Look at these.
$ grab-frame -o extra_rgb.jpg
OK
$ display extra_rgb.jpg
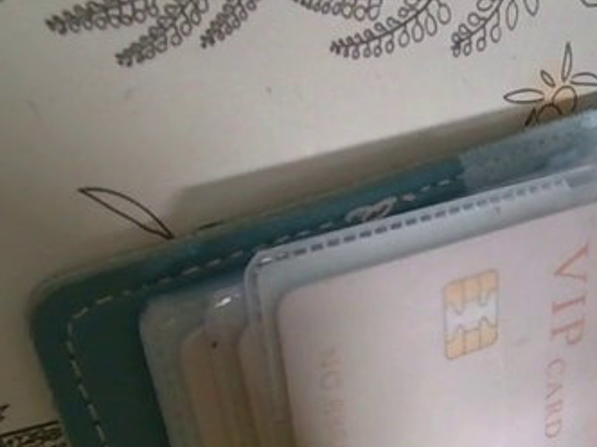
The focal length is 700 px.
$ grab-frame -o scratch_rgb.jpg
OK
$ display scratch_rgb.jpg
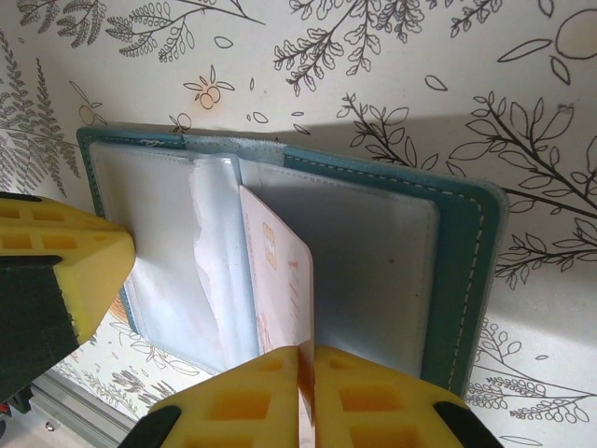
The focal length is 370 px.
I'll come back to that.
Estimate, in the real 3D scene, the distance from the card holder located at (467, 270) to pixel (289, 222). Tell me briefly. roughly 5.1 centimetres
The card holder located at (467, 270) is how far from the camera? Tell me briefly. 9.4 centimetres from the camera.
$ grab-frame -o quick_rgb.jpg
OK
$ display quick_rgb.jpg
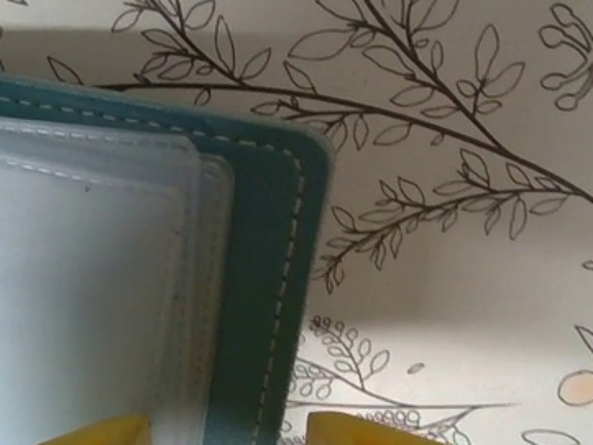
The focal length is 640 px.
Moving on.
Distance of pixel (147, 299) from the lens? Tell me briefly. Estimated at 9.1 centimetres.
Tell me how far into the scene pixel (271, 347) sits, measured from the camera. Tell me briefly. Maybe 9.5 centimetres.
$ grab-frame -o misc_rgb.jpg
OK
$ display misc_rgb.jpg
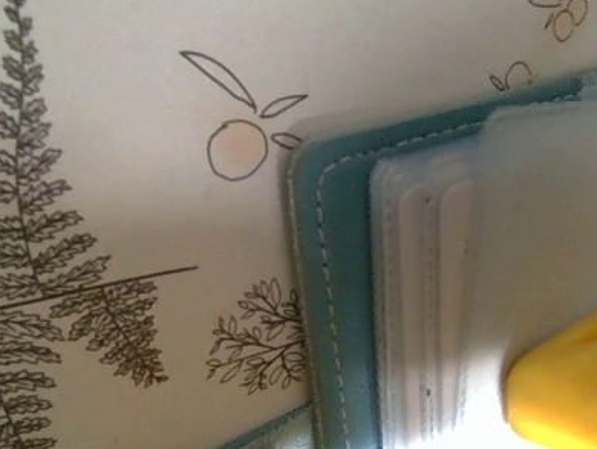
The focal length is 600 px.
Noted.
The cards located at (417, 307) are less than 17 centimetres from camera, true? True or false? True.
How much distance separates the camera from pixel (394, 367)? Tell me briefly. 9.2 centimetres, roughly.
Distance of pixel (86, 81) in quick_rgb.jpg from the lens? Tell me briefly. Roughly 9.1 centimetres from the viewpoint.
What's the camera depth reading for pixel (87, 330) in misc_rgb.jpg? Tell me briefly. Approximately 7.2 centimetres.
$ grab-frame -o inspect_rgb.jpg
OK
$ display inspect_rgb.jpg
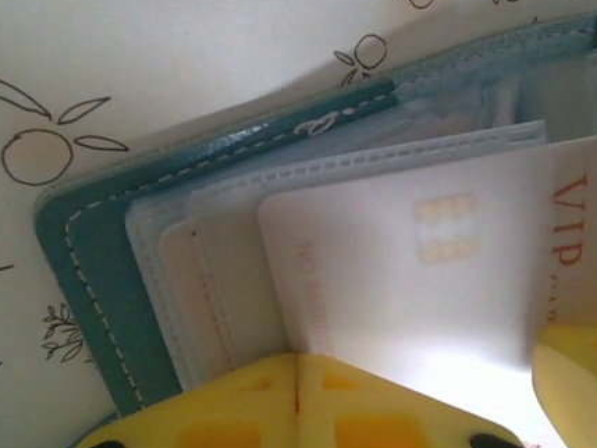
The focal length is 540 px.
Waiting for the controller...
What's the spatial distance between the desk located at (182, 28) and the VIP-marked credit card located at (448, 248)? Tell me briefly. Best guess: 5.0 centimetres.
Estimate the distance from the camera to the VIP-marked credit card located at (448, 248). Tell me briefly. Somewhere near 8.3 centimetres.
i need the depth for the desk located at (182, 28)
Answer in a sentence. The camera is 7.1 centimetres from the desk located at (182, 28).
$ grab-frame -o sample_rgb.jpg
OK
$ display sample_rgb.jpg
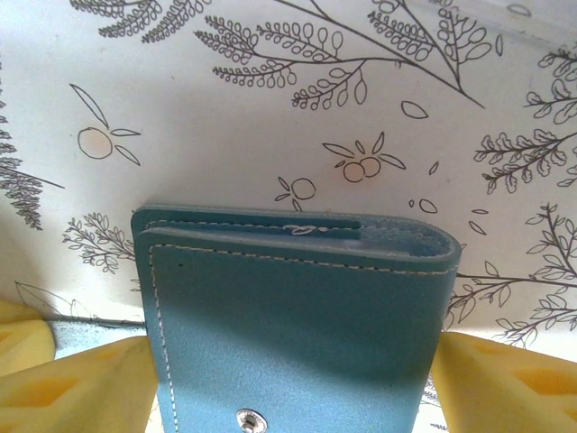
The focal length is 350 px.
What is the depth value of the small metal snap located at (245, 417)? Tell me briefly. Depth: 9.3 centimetres.
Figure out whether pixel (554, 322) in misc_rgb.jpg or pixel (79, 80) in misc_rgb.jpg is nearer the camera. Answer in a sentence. Pixel (79, 80) in misc_rgb.jpg is closer.
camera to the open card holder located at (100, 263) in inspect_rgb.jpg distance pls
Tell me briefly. 7.9 centimetres, roughly.
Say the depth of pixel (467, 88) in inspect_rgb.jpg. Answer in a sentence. I'd estimate 9.3 centimetres.
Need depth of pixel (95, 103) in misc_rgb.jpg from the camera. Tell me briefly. Maybe 6.6 centimetres.
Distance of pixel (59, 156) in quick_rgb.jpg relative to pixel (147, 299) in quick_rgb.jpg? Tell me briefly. About 2.4 centimetres apart.
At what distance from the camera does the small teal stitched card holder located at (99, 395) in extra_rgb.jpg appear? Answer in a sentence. Its depth is about 8.0 centimetres.
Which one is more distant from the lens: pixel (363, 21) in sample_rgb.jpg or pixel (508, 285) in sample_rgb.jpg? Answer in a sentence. I'd go with pixel (508, 285) in sample_rgb.jpg.
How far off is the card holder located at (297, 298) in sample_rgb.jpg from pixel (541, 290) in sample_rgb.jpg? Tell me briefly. Around 6.8 centimetres.
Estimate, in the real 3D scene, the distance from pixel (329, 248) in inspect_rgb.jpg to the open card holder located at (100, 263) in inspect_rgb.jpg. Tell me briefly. About 3.4 centimetres apart.
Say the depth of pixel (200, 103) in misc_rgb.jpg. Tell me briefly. 7.3 centimetres from the camera.
